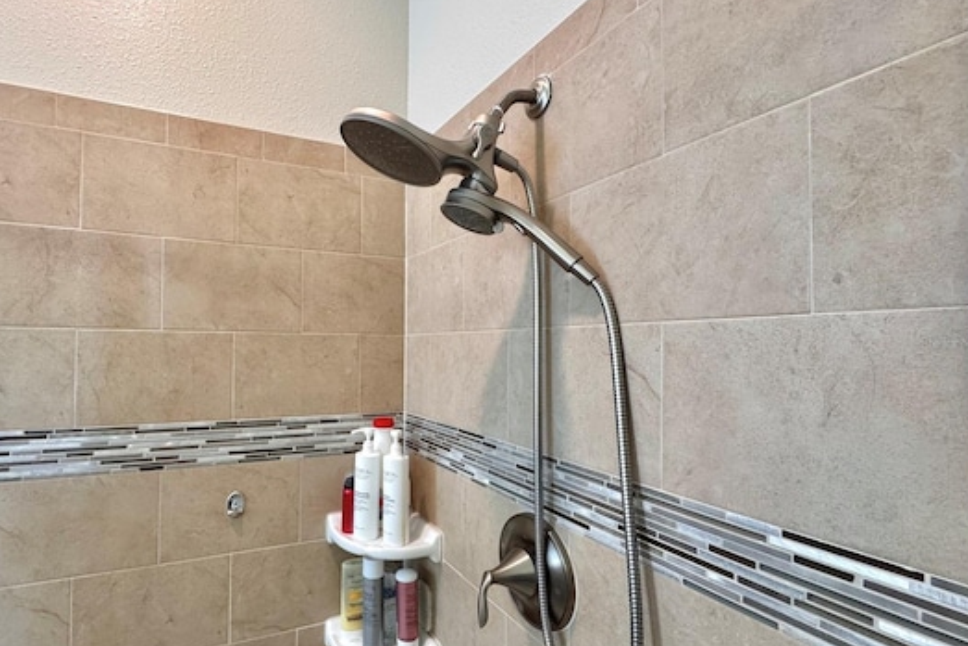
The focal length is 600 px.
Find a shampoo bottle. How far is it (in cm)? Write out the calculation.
Pixel: (397, 495)
Opposite edges: (395, 545), (397, 430)
Size in pixels = sqrt((397 - 395)**2 + (545 - 430)**2) = 115 px
Actual size ~ 22.4 cm
Depth = focal length * actual size / size in pixels = 600 * 22.4 / 115 = 116.9 cm
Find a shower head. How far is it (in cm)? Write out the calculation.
Pixel: (500, 211)
Opposite edges: (448, 193), (595, 273)
Size in pixels = sqrt((595 - 448)**2 + (273 - 193)**2) = 167 px
Actual size ~ 22.6 cm
Depth = focal length * actual size / size in pixels = 600 * 22.6 / 167 = 81.2 cm
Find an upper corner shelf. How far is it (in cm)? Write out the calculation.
Pixel: (385, 552)
Opposite edges: (324, 535), (441, 545)
Size in pixels = sqrt((441 - 324)**2 + (545 - 535)**2) = 117 px
Actual size ~ 23.2 cm
Depth = focal length * actual size / size in pixels = 600 * 23.2 / 117 = 119.0 cm
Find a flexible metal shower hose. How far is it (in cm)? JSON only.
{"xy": [624, 498], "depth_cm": 70.7}
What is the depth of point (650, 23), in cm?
72.6
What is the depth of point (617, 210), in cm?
77.1
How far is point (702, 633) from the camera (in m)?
0.66
